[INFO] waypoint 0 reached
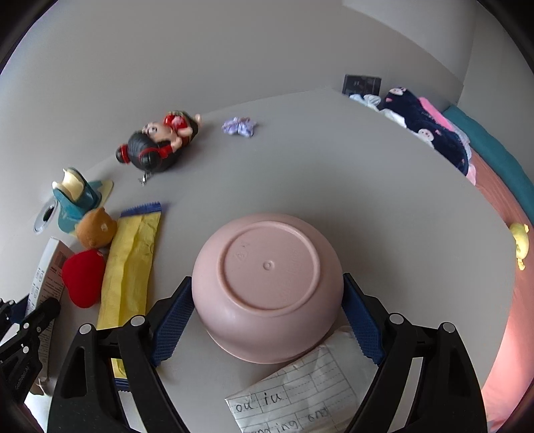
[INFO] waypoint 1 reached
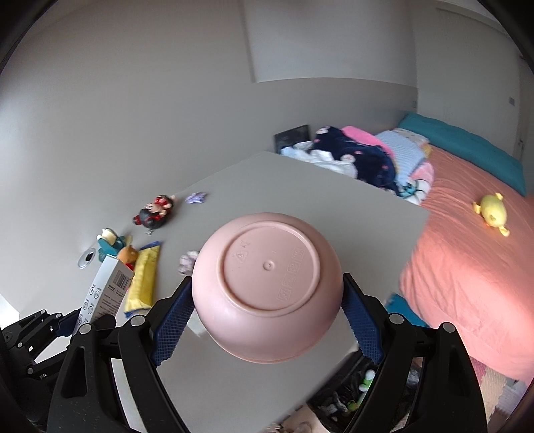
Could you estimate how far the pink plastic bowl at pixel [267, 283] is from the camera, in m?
Roughly 0.082 metres.
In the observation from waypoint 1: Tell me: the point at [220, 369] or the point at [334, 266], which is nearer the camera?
The point at [334, 266].
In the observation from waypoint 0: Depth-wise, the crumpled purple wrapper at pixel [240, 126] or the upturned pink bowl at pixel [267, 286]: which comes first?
The upturned pink bowl.
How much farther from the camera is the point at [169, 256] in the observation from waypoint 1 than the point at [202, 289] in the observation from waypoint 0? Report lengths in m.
0.227 metres.
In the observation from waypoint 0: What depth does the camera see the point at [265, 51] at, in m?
Roughly 0.239 metres.
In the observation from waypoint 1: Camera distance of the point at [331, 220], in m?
Roughly 0.327 metres.
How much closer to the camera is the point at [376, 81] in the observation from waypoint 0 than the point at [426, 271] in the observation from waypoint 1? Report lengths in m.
0.197 metres.
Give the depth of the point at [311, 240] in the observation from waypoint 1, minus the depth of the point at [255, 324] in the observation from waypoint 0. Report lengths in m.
0.020 metres.
